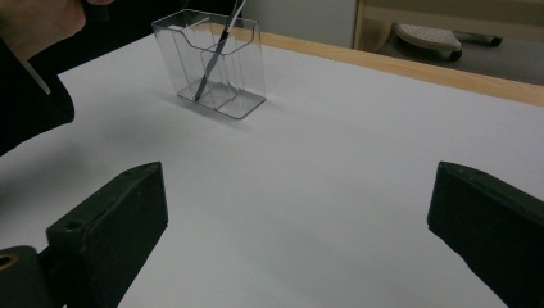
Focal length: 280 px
When point [348, 157] and point [112, 270] are compared by distance to the camera, the closer is point [112, 270].
From the lens, point [177, 189] is about 27 cm away.
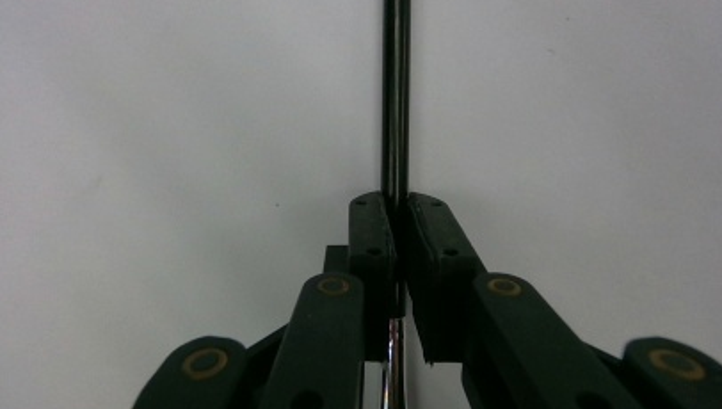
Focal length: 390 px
From the lens, point [146, 328] is about 12 cm away.
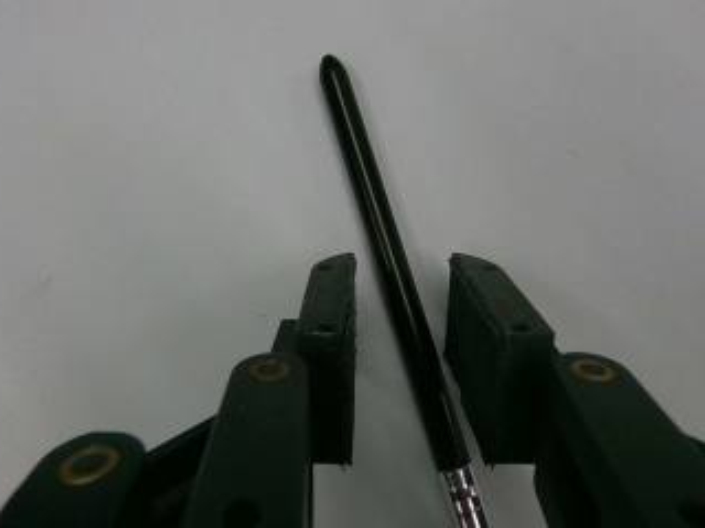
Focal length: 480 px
From the lens, point [631, 192] is about 12 cm away.
